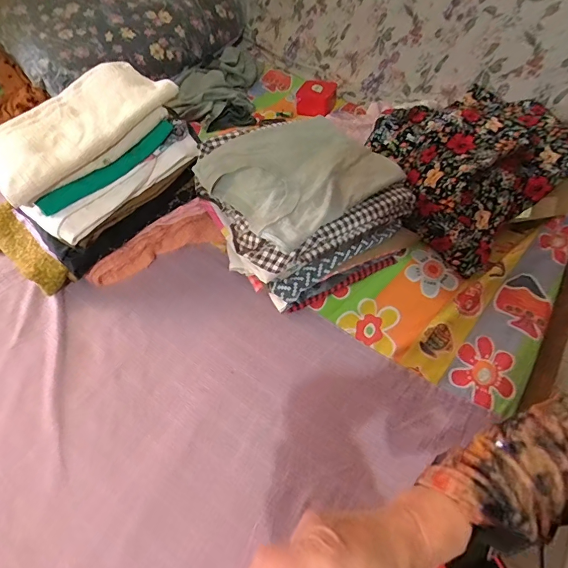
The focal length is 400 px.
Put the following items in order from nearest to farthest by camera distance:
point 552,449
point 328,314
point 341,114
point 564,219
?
point 552,449, point 328,314, point 564,219, point 341,114

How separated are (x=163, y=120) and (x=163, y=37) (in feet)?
2.04

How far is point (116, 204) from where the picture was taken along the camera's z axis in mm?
631

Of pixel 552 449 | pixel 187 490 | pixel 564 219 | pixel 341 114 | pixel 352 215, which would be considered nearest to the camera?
pixel 552 449

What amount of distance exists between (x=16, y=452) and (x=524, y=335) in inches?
33.89

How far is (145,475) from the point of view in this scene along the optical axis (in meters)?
0.58

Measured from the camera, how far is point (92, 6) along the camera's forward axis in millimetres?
1047

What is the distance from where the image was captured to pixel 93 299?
726 millimetres

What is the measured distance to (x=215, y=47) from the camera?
1.21 m

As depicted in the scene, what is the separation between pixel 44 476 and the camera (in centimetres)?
55.4

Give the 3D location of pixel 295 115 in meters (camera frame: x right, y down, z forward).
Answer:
(0.032, -0.507, 1.177)

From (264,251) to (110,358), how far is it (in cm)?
31.6

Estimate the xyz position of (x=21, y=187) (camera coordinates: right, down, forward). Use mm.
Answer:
(-395, -145, 560)

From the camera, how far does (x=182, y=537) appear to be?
54.2 cm

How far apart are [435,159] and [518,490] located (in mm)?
686

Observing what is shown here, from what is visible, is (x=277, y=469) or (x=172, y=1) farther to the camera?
(x=172, y=1)

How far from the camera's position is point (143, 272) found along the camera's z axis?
769 millimetres

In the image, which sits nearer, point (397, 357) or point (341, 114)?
point (397, 357)

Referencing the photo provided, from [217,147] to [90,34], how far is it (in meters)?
0.67

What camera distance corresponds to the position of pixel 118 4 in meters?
1.07

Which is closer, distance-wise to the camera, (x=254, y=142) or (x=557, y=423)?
(x=557, y=423)

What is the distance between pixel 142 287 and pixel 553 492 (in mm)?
646

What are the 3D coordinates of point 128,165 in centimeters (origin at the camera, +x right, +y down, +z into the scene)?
(-27.6, -21.0, 67.2)
